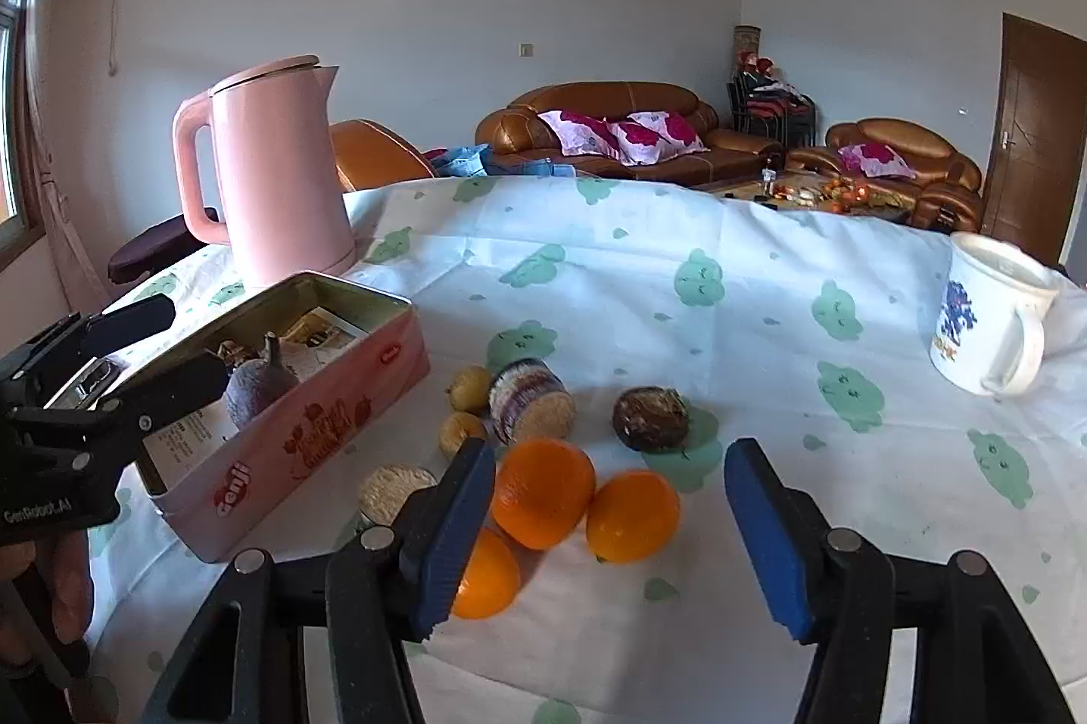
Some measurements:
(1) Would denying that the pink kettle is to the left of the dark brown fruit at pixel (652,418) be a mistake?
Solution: Yes
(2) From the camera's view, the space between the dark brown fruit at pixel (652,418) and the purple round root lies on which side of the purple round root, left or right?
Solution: Right
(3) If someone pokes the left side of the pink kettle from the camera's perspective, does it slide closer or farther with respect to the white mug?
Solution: Closer
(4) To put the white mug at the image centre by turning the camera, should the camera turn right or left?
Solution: Right
